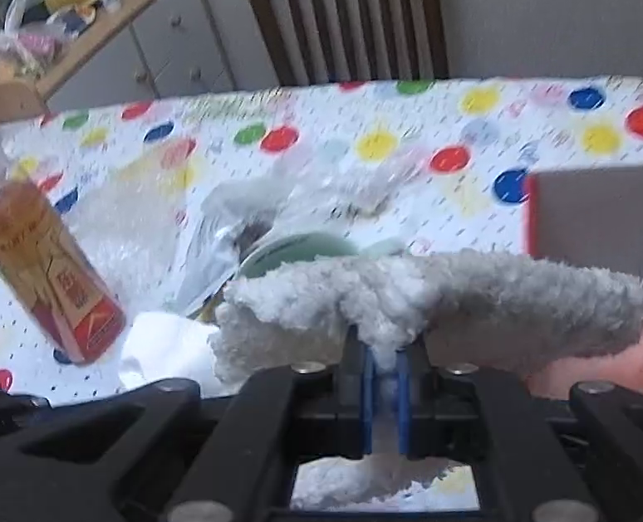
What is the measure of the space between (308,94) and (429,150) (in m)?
0.208

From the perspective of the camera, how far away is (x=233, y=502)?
63 mm

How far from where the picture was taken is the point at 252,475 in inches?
2.75

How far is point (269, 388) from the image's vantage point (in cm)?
9.6

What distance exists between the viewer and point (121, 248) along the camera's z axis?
57.9 centimetres

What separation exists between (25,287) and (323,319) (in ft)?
1.203

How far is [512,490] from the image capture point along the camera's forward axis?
0.063 meters

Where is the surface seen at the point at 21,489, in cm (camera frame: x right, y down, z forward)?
(-3.5, 2.7, 6.2)

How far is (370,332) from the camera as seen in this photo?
0.133 meters

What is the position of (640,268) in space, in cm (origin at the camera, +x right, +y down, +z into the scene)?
(20.9, 0.9, 37.1)

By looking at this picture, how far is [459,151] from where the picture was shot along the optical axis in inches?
21.93

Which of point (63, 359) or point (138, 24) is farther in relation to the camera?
point (138, 24)

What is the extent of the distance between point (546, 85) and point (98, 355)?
0.507 meters

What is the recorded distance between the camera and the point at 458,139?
1.866 ft

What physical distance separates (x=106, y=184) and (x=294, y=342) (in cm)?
57.5

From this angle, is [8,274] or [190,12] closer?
[8,274]

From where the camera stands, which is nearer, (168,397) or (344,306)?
(168,397)
